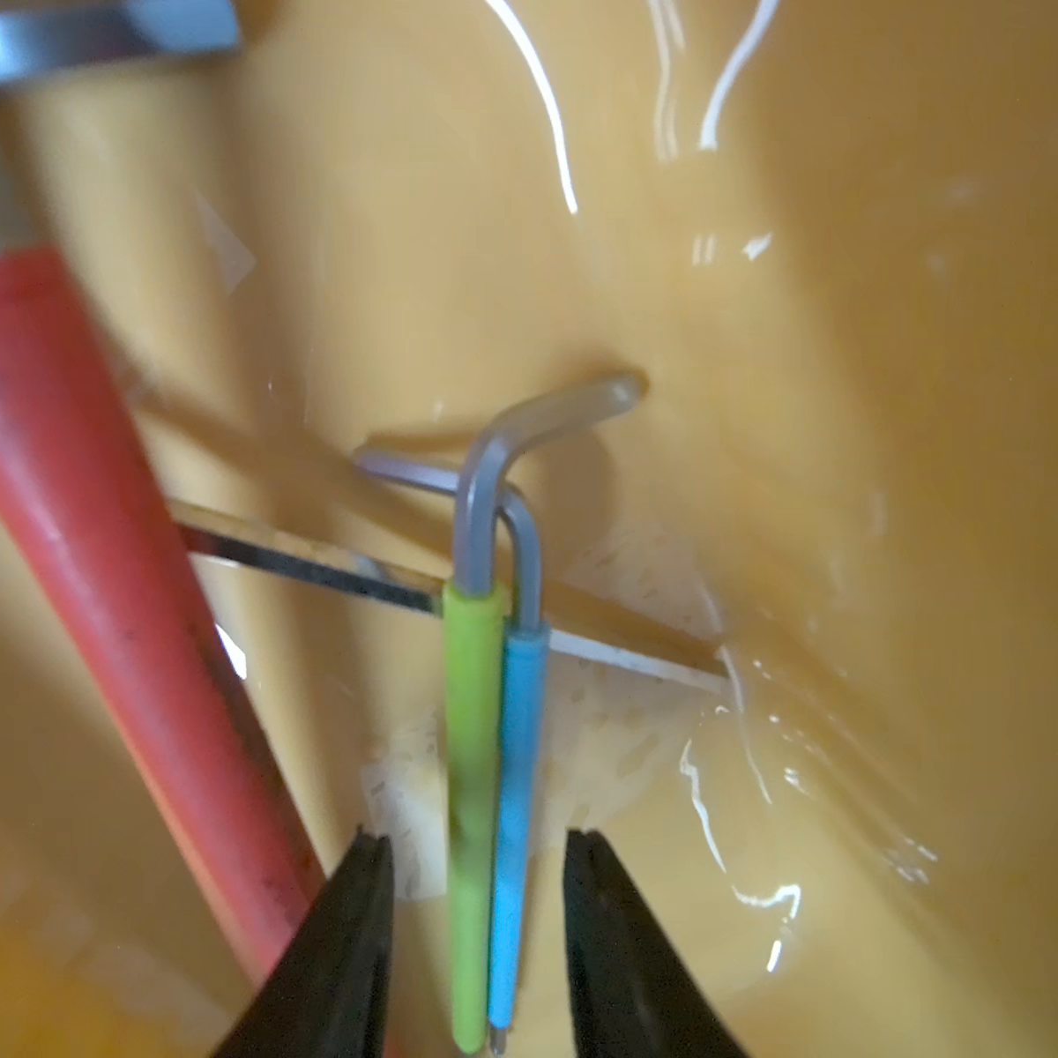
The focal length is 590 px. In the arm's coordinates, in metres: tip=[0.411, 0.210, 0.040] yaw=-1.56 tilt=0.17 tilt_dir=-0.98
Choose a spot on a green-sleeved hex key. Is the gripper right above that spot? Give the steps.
Green-sleeved hex key: pixel (472, 778)
Where the gripper would land: (480, 829)
Gap right in the picture ≈ -0.001 m
Gap up in the picture ≈ 0.012 m
Picture right, in the arm's axes = (cos(yaw), sin(yaw)) = (cos(-1.56), sin(-1.56)) = (0.011, -1.000)
Picture up, in the arm's axes = (-sin(yaw), cos(yaw)) = (1.000, 0.011)
Move = gap right × picture right + gap up × picture up = -0.001 × (0.011, -1.000) + 0.012 × (1.000, 0.011) = (0.012, 0.001) m
Goal = tip + move = (0.411, 0.210) + (0.012, 0.001) = (0.423, 0.211) m
Length of the move = √(0.012² + 0.001²) = 0.012 m
Lined up (within 0.02 m)? 0.012 < 0.02, so yes
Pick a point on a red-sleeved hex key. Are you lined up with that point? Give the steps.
Red-sleeved hex key: pixel (85, 569)
Where the gripper would land: (480, 829)
Gap right in the picture ≈ -0.042 m
Gap up in the picture ≈ 0.056 m
Picture right, in the arm's axes = (cos(yaw), sin(yaw)) = (cos(-1.56), sin(-1.56)) = (0.011, -1.000)
Picture up, in the arm's axes = (-sin(yaw), cos(yaw)) = (1.000, 0.011)
Move = gap right × picture right + gap up × picture up = -0.042 × (0.011, -1.000) + 0.056 × (1.000, 0.011) = (0.056, 0.043) m
Goal = tip + move = (0.411, 0.210) + (0.056, 0.043) = (0.467, 0.253) m
Length of the move = √(0.056² + 0.043²) = 0.071 m
Lined up (within 0.02 m)? 0.071 ≥ 0.02, so no
